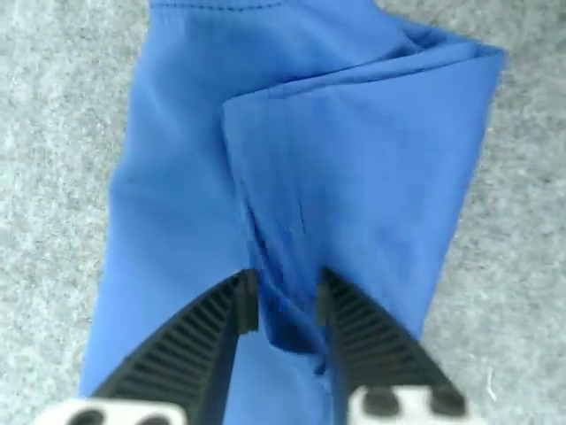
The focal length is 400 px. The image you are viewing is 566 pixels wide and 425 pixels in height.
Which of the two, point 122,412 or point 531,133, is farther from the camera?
point 531,133

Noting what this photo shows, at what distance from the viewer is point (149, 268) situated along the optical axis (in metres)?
0.154

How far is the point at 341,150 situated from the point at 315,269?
0.141 feet

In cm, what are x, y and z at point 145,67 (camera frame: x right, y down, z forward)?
(-4.8, -5.1, 14.2)

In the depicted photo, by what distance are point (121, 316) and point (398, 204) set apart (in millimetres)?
115

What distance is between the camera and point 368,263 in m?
0.140

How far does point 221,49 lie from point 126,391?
109 millimetres

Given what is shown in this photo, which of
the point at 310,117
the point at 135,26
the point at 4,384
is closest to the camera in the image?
the point at 310,117

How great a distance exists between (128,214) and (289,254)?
0.063 m

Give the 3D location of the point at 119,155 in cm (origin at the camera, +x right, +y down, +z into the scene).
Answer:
(-6.9, -2.5, 17.1)

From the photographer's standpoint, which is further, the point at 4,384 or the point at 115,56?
the point at 4,384

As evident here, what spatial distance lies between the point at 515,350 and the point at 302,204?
0.329ft

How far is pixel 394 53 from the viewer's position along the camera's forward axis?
0.430 ft

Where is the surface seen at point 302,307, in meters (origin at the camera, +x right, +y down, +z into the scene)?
(0.007, 0.034, 0.144)

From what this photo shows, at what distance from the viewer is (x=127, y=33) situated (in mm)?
164

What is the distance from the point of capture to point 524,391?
15.5cm

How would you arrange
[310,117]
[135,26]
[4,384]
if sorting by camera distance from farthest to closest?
[4,384] > [135,26] > [310,117]

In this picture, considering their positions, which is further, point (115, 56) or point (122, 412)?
point (115, 56)

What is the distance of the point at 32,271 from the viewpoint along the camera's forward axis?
184mm

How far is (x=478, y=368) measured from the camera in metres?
0.157

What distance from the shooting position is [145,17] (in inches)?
6.39

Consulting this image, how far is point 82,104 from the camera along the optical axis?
17.1 centimetres

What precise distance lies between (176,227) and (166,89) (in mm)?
49
